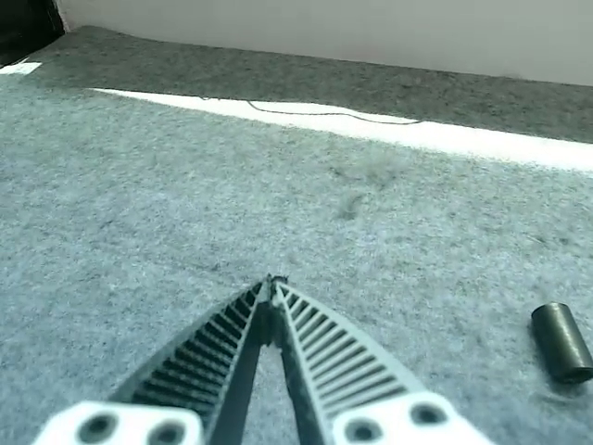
Is it the case that the spot at (x=554, y=35) is closer to the camera than the spot at (x=231, y=58)? Answer yes or no.
Answer: yes
What's the camera depth reading for the spot at (x=118, y=144)?
Answer: 35.2 cm
I'm trying to figure out if the spot at (x=202, y=158) or the spot at (x=466, y=336) is closer to the camera. Which?
Answer: the spot at (x=466, y=336)
